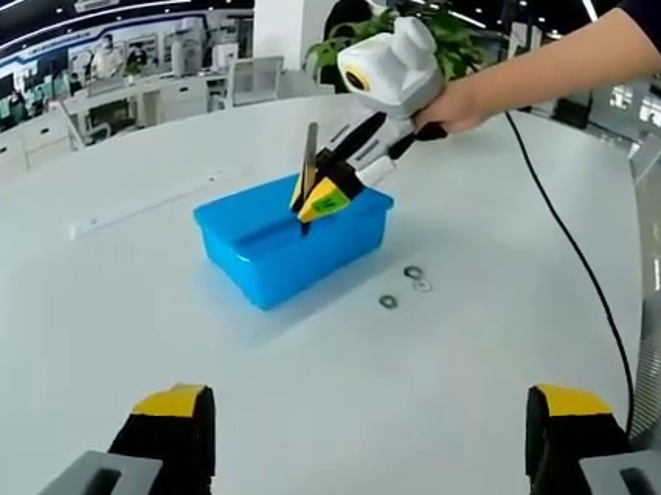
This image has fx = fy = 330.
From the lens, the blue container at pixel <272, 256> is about 9.5 in away.
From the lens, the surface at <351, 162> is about 11.0 in away.
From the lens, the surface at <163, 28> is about 172.8 in away.
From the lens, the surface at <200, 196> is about 17.3 in away.
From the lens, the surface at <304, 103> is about 43.3 in away.
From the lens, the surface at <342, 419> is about 7.3 in away.
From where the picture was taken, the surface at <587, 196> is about 19.8 in away.
